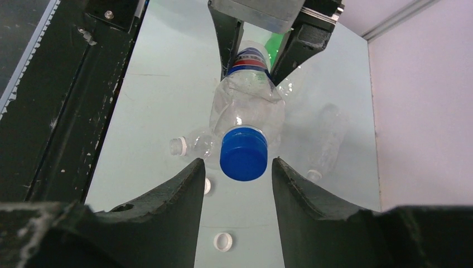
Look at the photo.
From the jaws, the white cap seen at (222,239) is off to the left as seen in the photo.
Judged by distance to the camera, the white cap seen at (222,239) versus the blue cap seen at (244,156) is farther.
The white cap seen at (222,239) is the target; the vertical direction the blue cap seen at (244,156) needs to travel in the image is down.
